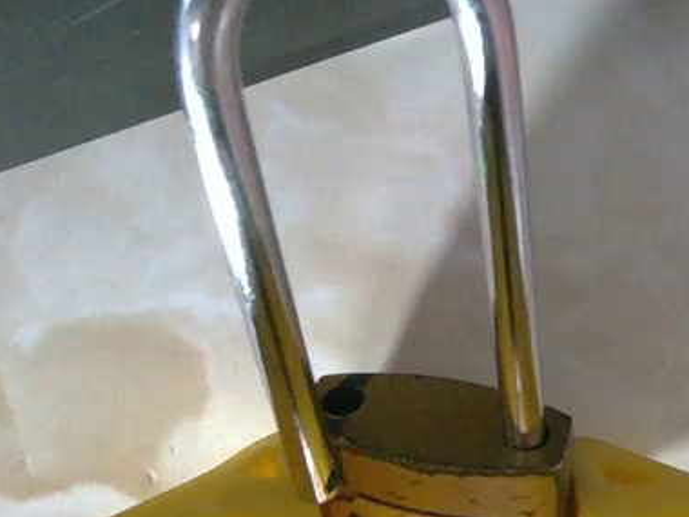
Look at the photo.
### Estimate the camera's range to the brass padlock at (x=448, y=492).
7.6 centimeters.

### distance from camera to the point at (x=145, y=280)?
10.5 centimeters.

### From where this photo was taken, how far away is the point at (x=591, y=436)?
9.7 centimeters.

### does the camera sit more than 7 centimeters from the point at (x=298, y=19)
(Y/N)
Y.

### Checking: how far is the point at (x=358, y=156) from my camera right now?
10.1 centimeters.

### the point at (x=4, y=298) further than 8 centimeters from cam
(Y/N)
Y.

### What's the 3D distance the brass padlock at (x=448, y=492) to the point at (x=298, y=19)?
6.2 centimeters.

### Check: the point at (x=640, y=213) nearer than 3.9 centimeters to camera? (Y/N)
N.

